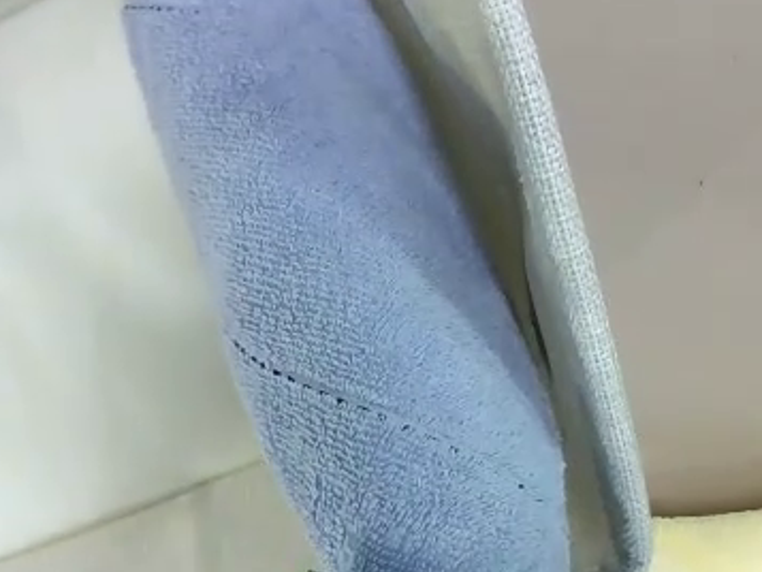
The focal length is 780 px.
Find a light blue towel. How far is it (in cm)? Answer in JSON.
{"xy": [357, 348], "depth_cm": 16.3}
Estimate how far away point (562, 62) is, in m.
0.27
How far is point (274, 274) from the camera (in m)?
0.17
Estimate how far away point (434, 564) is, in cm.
15.2
